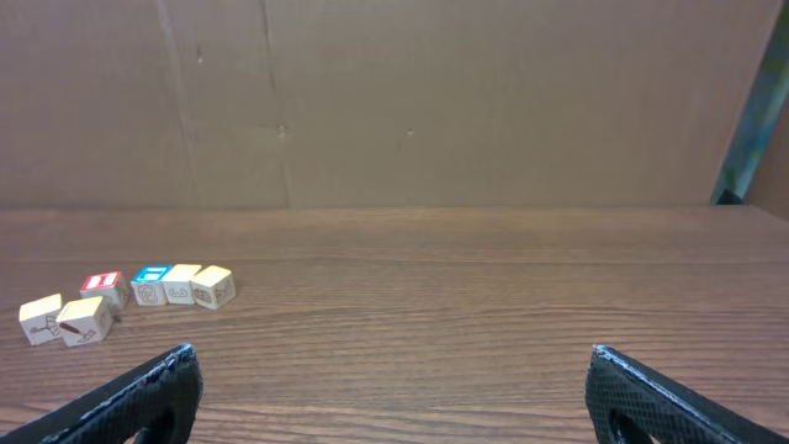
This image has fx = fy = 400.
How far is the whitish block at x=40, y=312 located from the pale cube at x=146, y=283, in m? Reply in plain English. The vector from the whitish block at x=40, y=312 to the pale cube at x=146, y=283 has a length of 0.09 m.
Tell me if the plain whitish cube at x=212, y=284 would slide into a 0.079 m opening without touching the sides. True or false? True.
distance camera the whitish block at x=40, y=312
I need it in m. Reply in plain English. The range from the camera to the whitish block at x=40, y=312 is 0.36 m.
